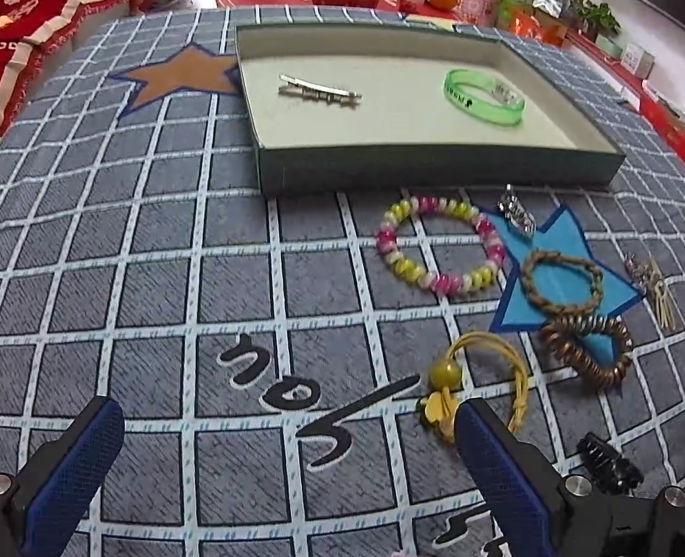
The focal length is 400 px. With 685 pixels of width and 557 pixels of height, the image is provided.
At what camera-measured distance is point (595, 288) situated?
0.20 metres

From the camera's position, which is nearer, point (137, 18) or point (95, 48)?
point (95, 48)

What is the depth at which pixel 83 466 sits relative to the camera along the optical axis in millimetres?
70

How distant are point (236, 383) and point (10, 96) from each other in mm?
1081

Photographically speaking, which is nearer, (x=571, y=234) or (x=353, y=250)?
(x=353, y=250)

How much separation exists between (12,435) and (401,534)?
0.553ft

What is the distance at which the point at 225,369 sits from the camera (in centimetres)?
15.6

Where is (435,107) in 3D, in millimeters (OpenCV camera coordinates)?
(79, -138, 299)

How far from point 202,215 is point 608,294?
24.6cm

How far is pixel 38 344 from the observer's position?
0.15m

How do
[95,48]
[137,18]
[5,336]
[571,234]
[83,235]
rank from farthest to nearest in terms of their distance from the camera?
[137,18] > [95,48] > [571,234] > [83,235] > [5,336]

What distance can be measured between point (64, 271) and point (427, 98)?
29.5cm

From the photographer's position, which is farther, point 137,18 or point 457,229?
point 137,18

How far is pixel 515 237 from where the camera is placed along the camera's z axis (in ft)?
0.74

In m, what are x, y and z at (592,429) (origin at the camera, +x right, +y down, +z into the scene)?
(0.125, 0.071, 0.157)

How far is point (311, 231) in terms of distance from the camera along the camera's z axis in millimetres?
205

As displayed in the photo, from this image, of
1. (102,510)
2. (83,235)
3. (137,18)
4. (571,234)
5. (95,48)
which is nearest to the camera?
(102,510)

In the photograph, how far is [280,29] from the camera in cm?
31.4

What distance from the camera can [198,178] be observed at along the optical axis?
221mm

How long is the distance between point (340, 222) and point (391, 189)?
1.70 inches

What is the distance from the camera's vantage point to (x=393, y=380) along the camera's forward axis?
162 mm

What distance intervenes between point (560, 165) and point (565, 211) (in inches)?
1.29

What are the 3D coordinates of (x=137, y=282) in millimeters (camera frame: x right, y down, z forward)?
(-98, 2, 174)
